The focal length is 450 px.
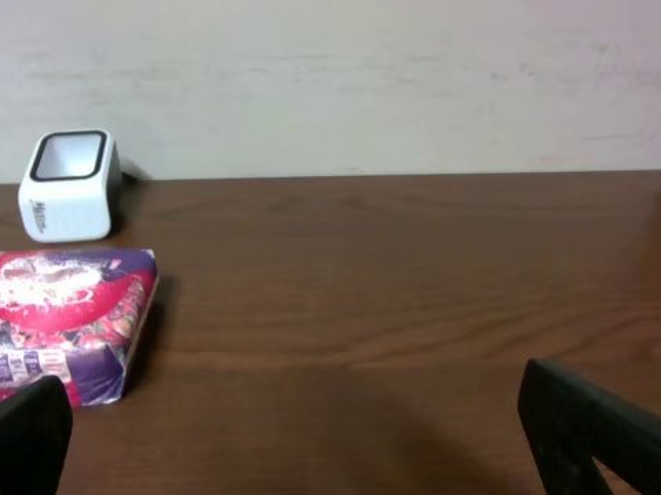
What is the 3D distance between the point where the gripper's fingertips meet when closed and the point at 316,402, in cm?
21.2

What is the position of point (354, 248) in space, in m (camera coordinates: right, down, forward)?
(0.023, 0.001, 0.461)

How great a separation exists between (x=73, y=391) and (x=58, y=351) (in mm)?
32

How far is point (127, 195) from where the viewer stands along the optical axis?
21.58 inches

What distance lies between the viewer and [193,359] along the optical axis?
1.051 feet

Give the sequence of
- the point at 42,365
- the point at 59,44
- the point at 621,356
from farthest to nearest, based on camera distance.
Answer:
the point at 59,44 > the point at 621,356 > the point at 42,365

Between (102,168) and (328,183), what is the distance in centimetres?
27.8

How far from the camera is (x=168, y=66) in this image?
1.711ft

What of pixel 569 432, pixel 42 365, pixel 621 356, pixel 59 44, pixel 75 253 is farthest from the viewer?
pixel 59 44

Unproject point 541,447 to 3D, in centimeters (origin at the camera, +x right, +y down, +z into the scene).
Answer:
(4.1, 4.0, 9.2)

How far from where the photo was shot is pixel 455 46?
1.812 ft

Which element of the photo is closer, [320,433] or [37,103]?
[320,433]

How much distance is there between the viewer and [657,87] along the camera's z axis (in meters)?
0.608

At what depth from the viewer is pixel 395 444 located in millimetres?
272

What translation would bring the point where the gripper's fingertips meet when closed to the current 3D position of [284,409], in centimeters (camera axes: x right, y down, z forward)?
(-2.0, 7.1, 19.5)

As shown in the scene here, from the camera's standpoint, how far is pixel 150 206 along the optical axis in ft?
1.720

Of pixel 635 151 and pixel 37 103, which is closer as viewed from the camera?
pixel 37 103

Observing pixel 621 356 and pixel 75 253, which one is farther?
pixel 621 356

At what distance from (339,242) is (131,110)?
0.319m

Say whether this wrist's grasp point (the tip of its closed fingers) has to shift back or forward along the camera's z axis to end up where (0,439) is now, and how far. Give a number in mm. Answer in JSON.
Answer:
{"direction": "back", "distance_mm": 25}

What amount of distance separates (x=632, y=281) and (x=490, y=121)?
268mm

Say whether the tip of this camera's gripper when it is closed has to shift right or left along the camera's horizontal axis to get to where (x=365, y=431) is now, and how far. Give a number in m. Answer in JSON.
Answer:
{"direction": "right", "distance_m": 0.031}

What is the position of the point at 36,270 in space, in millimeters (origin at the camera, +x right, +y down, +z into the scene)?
(-211, 16, 299)

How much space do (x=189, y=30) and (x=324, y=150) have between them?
0.220 meters

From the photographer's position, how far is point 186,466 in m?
0.250

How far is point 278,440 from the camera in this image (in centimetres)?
26.9

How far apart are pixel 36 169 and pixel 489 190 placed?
532 mm
